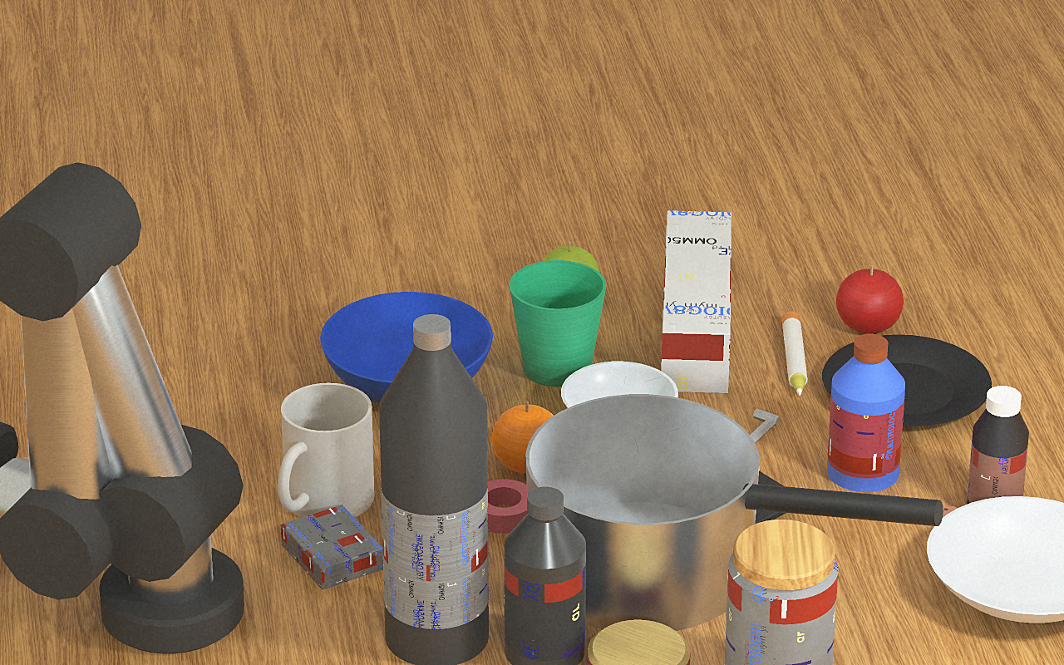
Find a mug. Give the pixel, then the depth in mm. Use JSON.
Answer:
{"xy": [327, 450], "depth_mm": 3019}

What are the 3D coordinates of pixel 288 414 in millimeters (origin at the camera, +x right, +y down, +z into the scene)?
(-217, 73, 3061)

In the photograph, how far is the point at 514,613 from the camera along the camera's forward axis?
2.85 metres

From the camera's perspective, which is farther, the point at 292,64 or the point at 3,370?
the point at 292,64

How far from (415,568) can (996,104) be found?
116.6 cm

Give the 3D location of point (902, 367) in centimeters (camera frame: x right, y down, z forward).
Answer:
(35.2, 3.4, 327.1)

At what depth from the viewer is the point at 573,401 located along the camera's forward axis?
3202 mm

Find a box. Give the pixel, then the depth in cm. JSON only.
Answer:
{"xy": [332, 547], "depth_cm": 298.8}

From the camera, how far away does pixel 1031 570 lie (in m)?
2.99

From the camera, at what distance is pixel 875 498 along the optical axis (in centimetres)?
285.5

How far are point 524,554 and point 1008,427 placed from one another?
47.4cm

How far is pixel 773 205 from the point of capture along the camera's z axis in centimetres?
354.1

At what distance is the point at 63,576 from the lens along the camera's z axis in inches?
111.90

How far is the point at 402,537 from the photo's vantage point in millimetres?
2821

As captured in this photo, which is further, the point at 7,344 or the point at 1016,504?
the point at 7,344

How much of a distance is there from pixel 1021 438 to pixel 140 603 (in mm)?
779

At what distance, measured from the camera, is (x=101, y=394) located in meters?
2.81

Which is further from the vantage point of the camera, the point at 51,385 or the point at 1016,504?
the point at 1016,504

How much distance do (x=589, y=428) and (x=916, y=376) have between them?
0.39 metres
